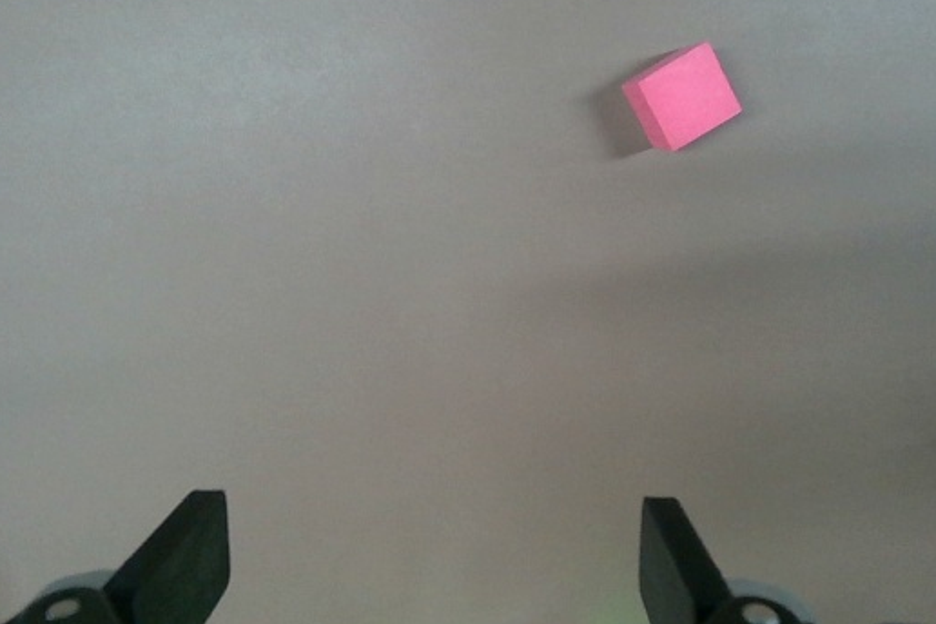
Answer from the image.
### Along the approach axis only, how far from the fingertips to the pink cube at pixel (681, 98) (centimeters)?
37.3

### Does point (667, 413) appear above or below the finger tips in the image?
above

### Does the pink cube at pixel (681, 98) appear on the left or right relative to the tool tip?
right

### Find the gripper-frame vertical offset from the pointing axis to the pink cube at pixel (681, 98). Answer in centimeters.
up: 15.8

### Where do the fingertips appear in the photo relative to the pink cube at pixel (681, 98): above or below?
below

